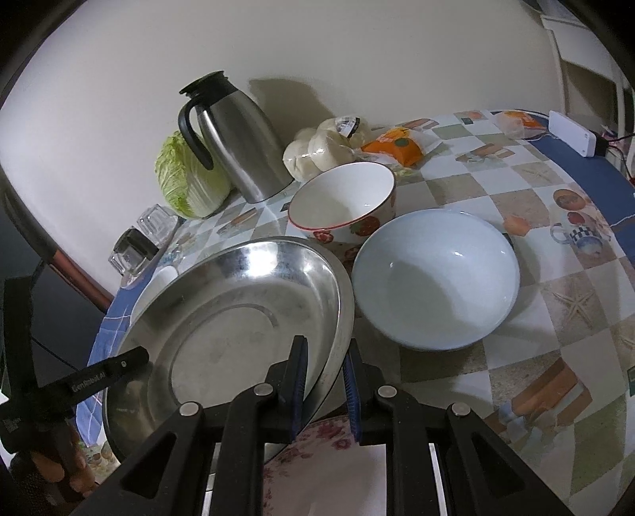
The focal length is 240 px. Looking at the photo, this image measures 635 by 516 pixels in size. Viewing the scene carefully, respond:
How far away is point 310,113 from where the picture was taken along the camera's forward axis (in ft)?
1.412

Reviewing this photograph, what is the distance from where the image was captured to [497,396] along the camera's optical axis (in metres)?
0.122

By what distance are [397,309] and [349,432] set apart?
0.095 meters

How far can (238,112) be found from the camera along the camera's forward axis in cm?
33.2

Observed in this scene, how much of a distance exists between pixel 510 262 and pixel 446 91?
46.1 cm

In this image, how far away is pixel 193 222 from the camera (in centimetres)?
55.5

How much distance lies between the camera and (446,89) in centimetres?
34.0

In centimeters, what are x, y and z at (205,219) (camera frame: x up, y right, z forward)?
(14.4, -27.9, 52.4)

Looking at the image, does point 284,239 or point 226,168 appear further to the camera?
point 226,168

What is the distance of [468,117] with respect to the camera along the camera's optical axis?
34.6cm

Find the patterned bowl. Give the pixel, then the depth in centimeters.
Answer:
(341, 203), 28.2 centimeters

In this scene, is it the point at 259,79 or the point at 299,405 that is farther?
the point at 259,79

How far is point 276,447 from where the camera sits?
8.8 cm

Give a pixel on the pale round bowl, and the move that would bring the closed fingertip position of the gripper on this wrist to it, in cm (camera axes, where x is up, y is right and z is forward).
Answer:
[437,278], offset (3.8, 9.1, 5.2)

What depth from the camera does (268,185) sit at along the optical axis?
1.401 feet

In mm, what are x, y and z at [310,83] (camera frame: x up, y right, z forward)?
(399, -22, 376)

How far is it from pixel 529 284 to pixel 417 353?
118mm

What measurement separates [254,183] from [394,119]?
1.052ft

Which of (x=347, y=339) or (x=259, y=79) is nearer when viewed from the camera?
(x=347, y=339)
